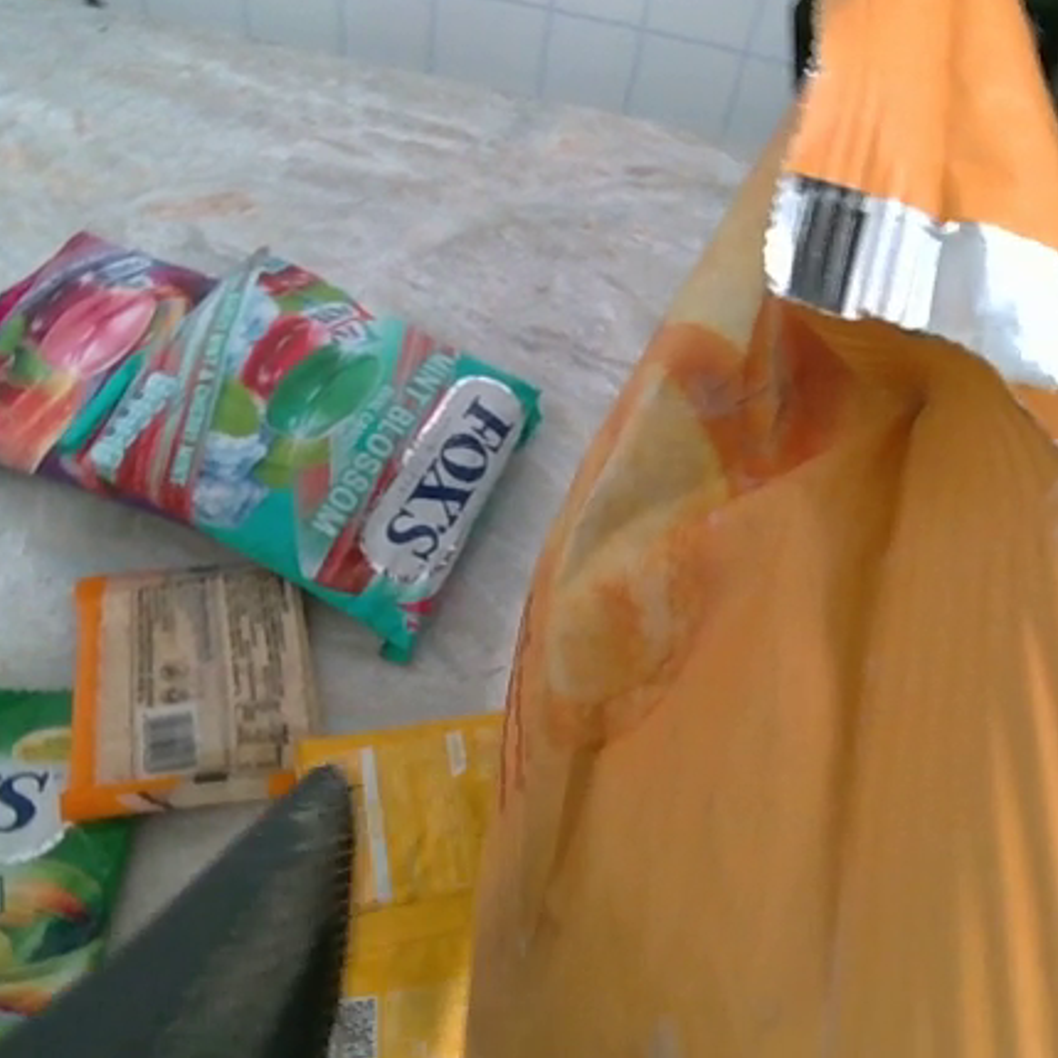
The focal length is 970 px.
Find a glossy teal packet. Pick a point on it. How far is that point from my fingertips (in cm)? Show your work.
Where the fingertips would meet: pixel (555, 815), depth ≈ 9.6 cm
Glossy teal packet: pixel (336, 442), depth ≈ 35.7 cm
Forward = object depth − fingertip depth = 35.7 − 9.6 = 26.1 cm
Right of the fingertips ≈ -7.7 cm
Down from the fingertips ≈ -4.8 cm
Straight-line distance = √(forward² + right² + down²) = √(26.1² + (-7.7)² + (-4.8)²) = 27.6 cm
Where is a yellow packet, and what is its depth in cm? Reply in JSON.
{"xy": [403, 859], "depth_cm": 27.5}
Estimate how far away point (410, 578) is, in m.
0.346
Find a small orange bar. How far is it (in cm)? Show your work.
Position in the image: (186, 689)
Edge pixels: (72, 698), (313, 681)
Size in the image = √((313 − 72)² + (698 − 681)²) = 242 px
Real size ≈ 7.5 cm
Distance = focal length × real size / size in the image = 970 × 7.5 / 242 = 30.1 cm
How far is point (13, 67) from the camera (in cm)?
57.1
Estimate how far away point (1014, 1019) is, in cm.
5.3
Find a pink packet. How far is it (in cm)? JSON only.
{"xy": [28, 344], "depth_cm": 37.7}
